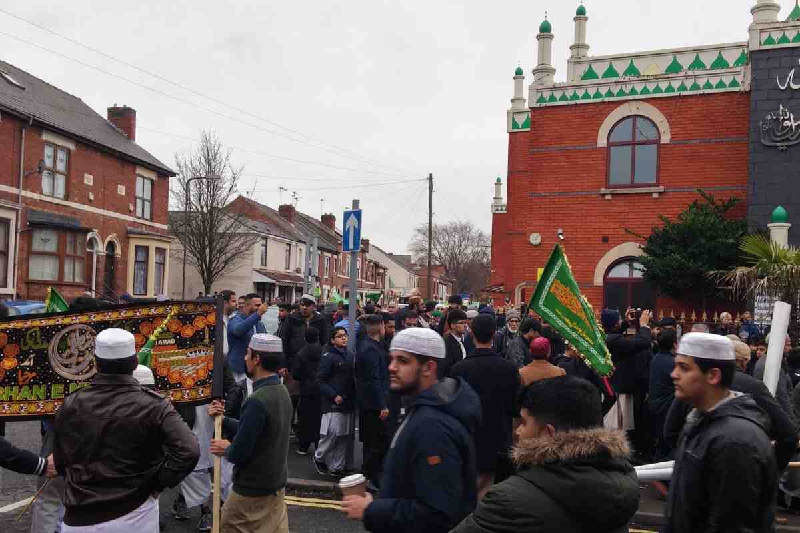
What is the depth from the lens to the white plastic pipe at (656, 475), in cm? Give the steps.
Edges: (636, 476), (672, 474)
Physical size across the view ≈ 25.4 cm
Apparent size = √((672 − 636)² + (476 − 474)²) = 36 px
Focal length ≈ 700 px
Distance = focal length × physical size ÷ apparent size = 700 × 25.4 ÷ 36 = 493.9 cm
